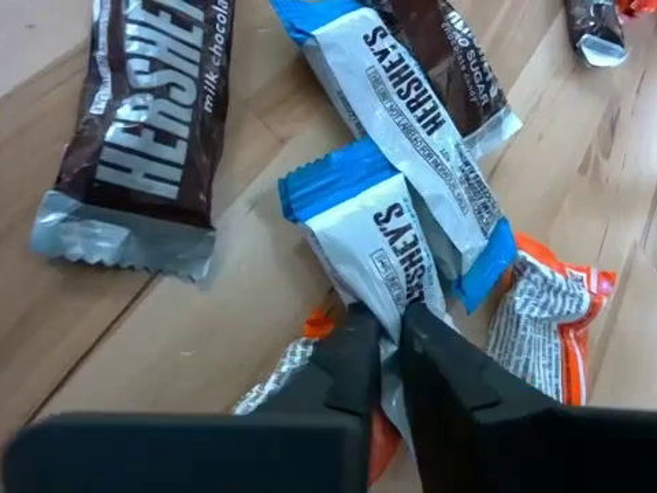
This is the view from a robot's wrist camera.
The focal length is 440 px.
Which object lies further away from the lens, the point at x=548, y=122 or the point at x=22, y=77? Answer in a sentence. The point at x=548, y=122 lies farther out.
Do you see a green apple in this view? No, there isn't one.
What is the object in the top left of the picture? It is a Hershey's milk chocolate bar in a brown and silver wrapper.
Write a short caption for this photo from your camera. A robot gripper reaches for one of several small wrapped candies scattered on a wooden surface.
What's the 3D distance the orange wrapper at x=550, y=308 to the point at x=379, y=288? Report lengths in millimetres. Tell me briefly. Around 59 mm.
Determine the distance from the point at x=237, y=181 to the point at x=371, y=317. Report lengths in millimetres. Answer in a sentence. The distance is about 40 mm.
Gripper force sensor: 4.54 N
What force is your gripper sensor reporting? 4.54 N
What depth would a depth sensor at the camera report for the orange wrapper at x=550, y=308? Report lengths in millimetres. Tell me briefly. Approximately 123 mm.
